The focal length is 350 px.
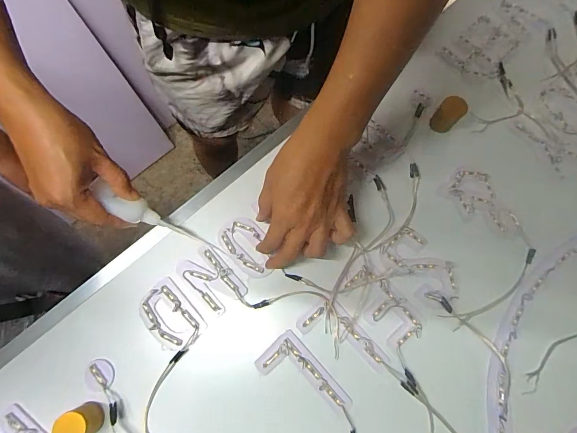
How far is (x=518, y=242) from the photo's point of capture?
45.4 centimetres

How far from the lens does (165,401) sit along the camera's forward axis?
1.318 ft

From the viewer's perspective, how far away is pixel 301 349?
1.355ft

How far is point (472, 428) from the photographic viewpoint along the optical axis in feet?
1.313

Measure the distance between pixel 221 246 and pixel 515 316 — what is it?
37.2cm

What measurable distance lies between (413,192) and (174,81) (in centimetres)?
39.7

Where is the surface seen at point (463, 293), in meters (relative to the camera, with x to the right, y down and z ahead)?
(0.215, 0.094, 0.430)

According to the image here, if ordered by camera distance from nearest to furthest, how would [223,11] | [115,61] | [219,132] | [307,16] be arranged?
1. [223,11]
2. [307,16]
3. [219,132]
4. [115,61]

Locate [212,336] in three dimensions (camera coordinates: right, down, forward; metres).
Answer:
(-0.095, 0.150, 0.427)

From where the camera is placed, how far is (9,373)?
15.38 inches

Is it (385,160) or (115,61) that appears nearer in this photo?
(385,160)

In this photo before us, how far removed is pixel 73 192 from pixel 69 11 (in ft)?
2.624

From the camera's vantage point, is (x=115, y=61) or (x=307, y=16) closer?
(x=307, y=16)

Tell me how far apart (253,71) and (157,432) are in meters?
0.491

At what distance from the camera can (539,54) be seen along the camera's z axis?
52.7 cm

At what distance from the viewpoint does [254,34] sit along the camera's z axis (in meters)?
0.457

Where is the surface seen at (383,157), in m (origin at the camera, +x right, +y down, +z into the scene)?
(0.130, -0.080, 0.475)

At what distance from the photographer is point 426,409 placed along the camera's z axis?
0.402 metres

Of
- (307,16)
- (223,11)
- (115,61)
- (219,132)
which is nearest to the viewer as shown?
(223,11)

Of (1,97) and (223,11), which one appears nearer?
(1,97)

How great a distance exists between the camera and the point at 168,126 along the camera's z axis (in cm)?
129.1

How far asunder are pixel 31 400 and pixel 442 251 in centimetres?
51.9

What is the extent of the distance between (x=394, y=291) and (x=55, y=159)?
39.4cm
